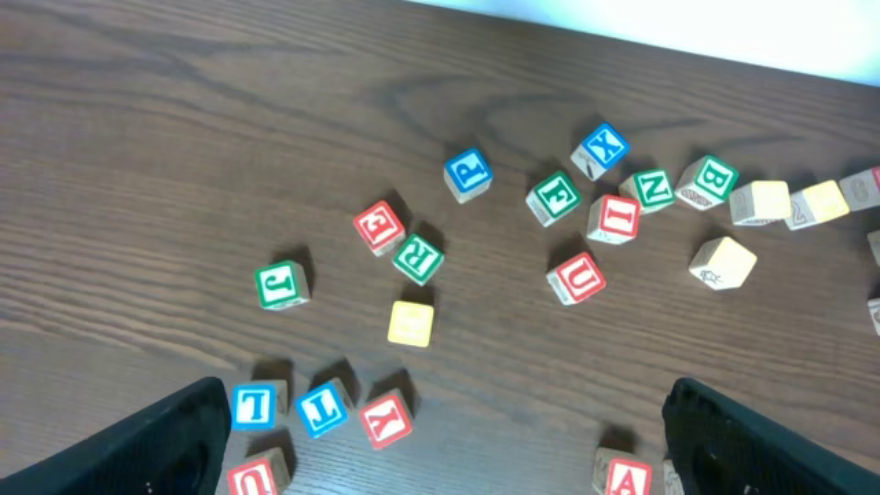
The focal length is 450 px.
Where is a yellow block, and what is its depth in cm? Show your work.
Position in the image: (410, 325)
Endpoints: (391, 320), (431, 327)
Size in pixels = sqrt((431 - 391)^2 + (327 - 320)^2) = 41 px
Real size ≈ 3.0 cm
Depth = focal length * real size / size in pixels = 450 * 3.0 / 41 = 32.9 cm
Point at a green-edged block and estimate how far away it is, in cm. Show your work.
Position in the image: (417, 260)
Endpoints: (402, 247), (434, 271)
Size in pixels = sqrt((434 - 402)^2 + (271 - 247)^2) = 40 px
Real size ≈ 3.0 cm
Depth = focal length * real size / size in pixels = 450 * 3.0 / 40 = 33.8 cm
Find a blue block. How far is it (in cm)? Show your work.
Position in the image: (255, 398)
Endpoints: (254, 385), (254, 429)
Size in pixels = 429 - 385 = 44 px
Real size ≈ 3.1 cm
Depth = focal length * real size / size in pixels = 450 * 3.1 / 44 = 31.7 cm
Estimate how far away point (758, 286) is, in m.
0.374
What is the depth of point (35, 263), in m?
0.364
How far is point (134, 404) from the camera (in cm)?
34.6
